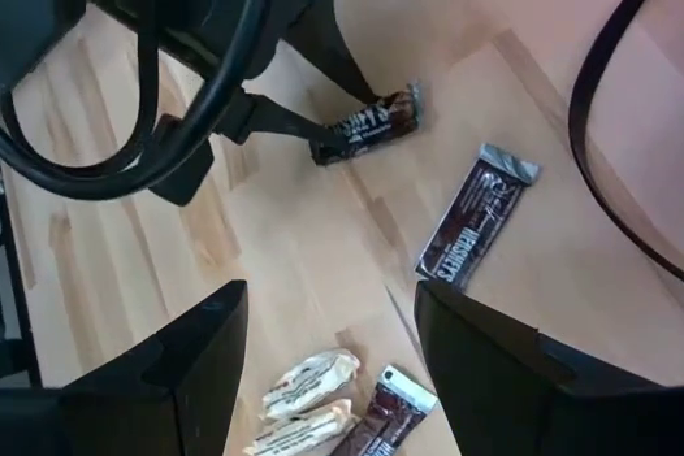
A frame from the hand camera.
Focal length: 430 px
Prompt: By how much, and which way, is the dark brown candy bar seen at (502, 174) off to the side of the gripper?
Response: With respect to the gripper tips, the lateral displacement of the dark brown candy bar seen at (502, 174) is 95 millimeters to the right.

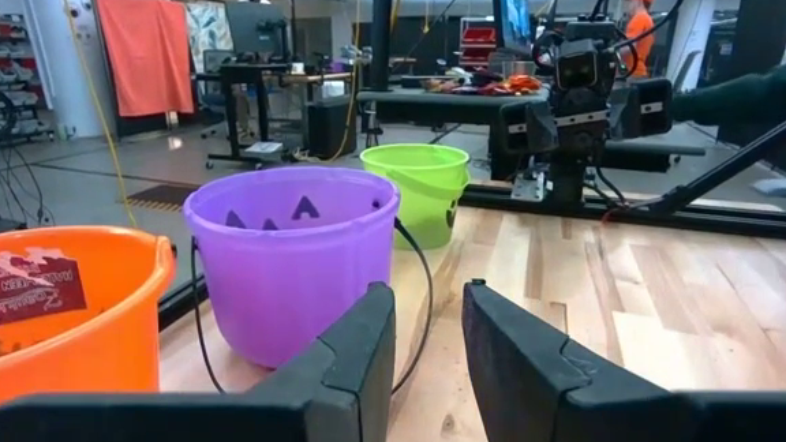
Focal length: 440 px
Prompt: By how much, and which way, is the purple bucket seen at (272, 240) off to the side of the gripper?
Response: With respect to the gripper tips, the lateral displacement of the purple bucket seen at (272, 240) is 86 millimeters to the left.

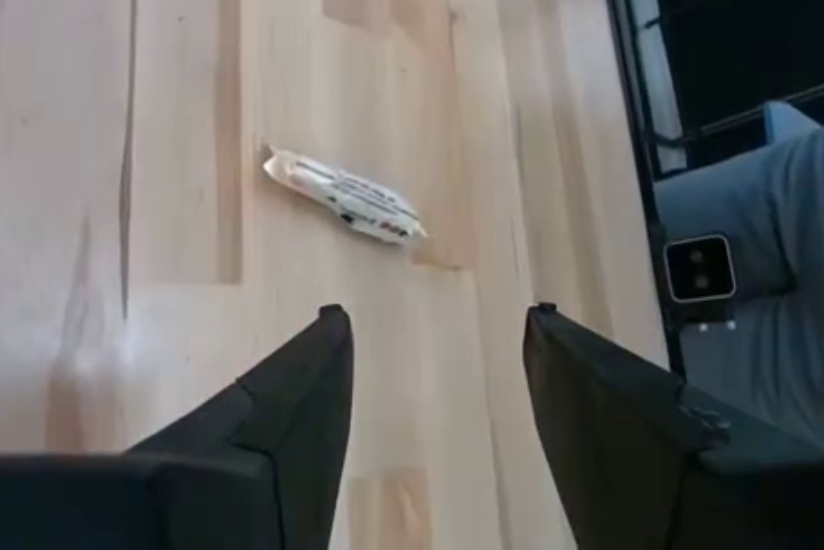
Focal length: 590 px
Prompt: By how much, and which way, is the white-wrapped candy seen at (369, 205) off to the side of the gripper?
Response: With respect to the gripper tips, the lateral displacement of the white-wrapped candy seen at (369, 205) is 19 millimeters to the left.

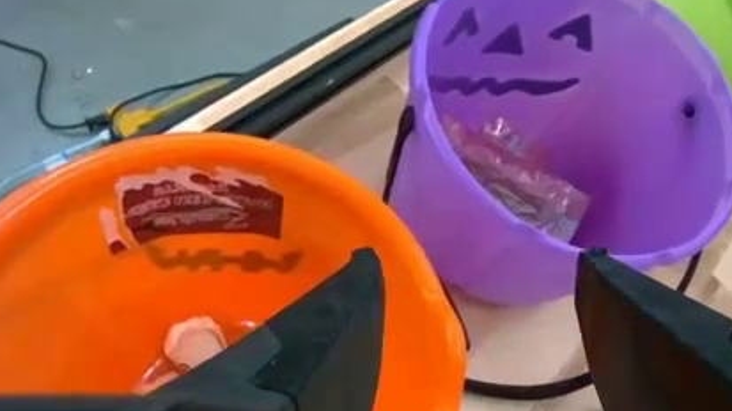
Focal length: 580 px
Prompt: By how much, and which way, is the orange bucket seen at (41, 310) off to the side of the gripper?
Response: With respect to the gripper tips, the lateral displacement of the orange bucket seen at (41, 310) is 153 millimeters to the left.

